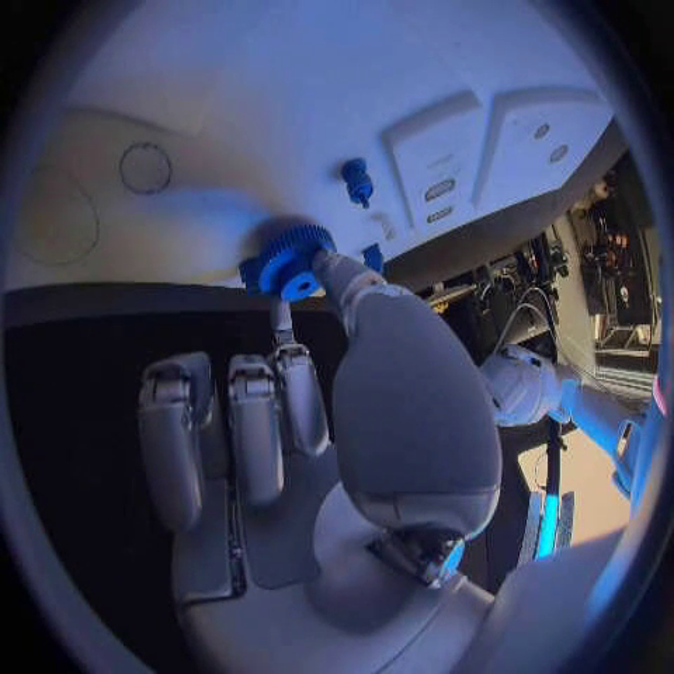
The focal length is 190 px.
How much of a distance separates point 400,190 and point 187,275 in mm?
169

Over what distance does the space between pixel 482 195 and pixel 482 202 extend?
1.7cm

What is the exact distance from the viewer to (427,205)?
0.13m

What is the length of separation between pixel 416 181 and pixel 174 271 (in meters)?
0.18

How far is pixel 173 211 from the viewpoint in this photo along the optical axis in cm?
6.7

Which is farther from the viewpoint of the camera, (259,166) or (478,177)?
(478,177)

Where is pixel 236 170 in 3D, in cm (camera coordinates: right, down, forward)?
(-4.3, -6.1, 6.7)

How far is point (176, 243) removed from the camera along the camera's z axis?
87 millimetres

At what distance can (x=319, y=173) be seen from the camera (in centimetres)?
8.6

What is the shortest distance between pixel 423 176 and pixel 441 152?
1.9 cm

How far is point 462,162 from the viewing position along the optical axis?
84 millimetres

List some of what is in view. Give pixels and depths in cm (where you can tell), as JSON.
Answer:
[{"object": "blue toothed gear", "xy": [292, 259]}, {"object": "small blue peg", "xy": [357, 181], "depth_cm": 8.5}]

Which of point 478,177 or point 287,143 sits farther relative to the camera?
point 478,177

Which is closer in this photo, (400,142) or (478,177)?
(400,142)

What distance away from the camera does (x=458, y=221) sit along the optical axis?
0.17 meters

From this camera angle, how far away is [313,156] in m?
0.07

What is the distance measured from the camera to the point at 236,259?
132 millimetres

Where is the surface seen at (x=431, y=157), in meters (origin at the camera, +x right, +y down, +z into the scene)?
(0.056, -0.081, 0.080)
